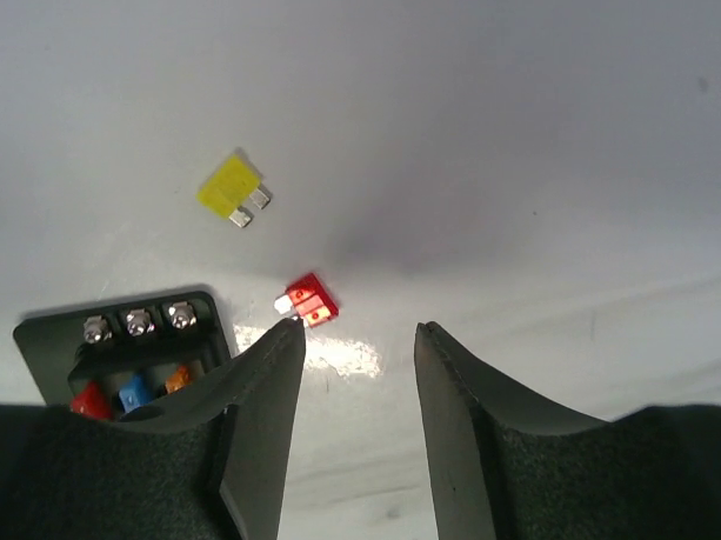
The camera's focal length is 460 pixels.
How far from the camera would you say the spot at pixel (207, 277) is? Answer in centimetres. 16.5 centimetres or so.
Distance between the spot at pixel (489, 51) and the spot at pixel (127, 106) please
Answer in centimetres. Estimated: 11.5 centimetres.
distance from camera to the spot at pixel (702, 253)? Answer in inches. Looks like 6.9 inches.
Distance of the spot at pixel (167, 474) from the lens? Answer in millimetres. Its depth is about 50 millimetres.
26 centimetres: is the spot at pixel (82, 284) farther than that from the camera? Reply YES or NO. NO
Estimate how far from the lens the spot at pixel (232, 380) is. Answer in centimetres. About 9.2 centimetres from the camera.
